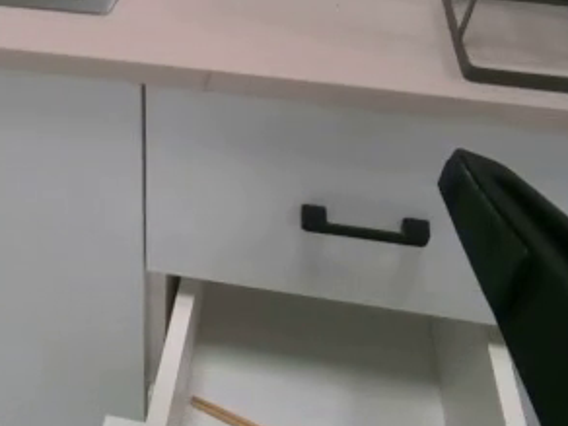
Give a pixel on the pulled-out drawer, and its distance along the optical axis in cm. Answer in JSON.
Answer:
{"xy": [319, 391], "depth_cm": 74.1}

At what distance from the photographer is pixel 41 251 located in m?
0.59

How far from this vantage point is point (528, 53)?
0.51 meters

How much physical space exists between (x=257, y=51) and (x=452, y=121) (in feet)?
0.48

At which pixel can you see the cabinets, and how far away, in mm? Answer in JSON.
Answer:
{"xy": [16, 226], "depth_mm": 571}

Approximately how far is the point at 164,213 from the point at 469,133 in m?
0.25

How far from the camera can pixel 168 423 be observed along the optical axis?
0.55 meters

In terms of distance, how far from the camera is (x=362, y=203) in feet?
1.76

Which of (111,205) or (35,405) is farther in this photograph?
(35,405)

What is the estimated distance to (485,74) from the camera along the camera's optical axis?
1.541 feet

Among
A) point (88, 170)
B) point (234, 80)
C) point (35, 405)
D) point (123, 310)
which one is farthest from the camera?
point (35, 405)

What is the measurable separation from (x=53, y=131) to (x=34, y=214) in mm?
102

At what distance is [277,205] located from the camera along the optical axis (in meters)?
0.54

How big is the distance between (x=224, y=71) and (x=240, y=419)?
410mm

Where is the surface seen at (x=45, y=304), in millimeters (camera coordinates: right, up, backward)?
(-252, -97, -642)

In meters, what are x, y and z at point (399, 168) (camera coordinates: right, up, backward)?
(0.085, 0.034, -0.514)

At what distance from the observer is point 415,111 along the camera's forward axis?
0.46 metres

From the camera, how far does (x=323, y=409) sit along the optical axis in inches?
28.58

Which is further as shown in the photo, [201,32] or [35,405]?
[35,405]
